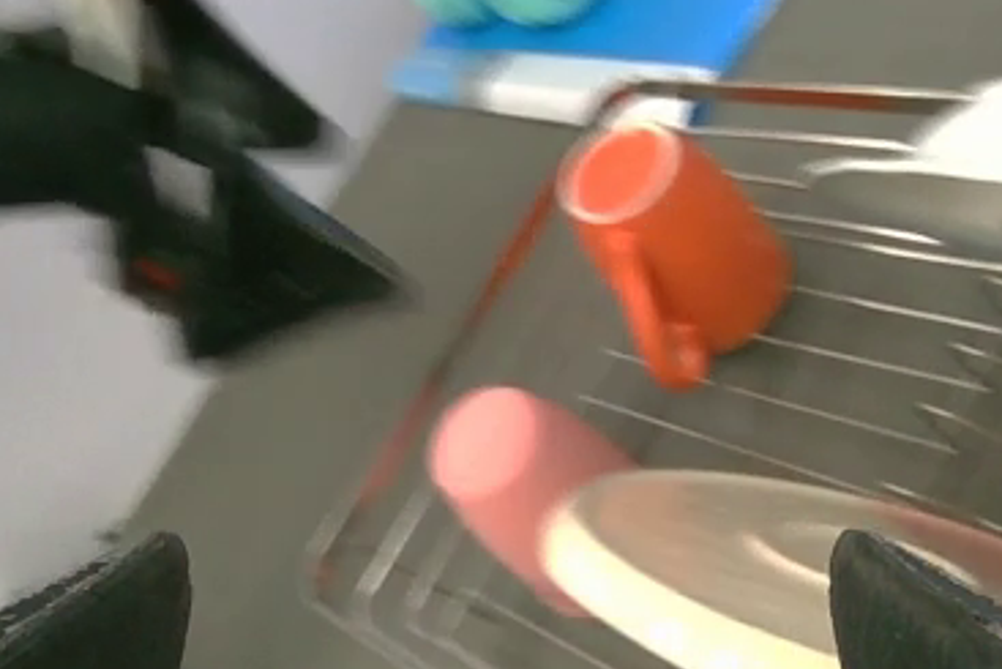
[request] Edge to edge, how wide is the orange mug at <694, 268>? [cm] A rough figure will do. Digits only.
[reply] 8
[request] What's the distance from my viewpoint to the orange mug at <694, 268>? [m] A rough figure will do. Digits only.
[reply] 0.50
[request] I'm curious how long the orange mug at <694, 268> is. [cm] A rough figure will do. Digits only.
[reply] 12
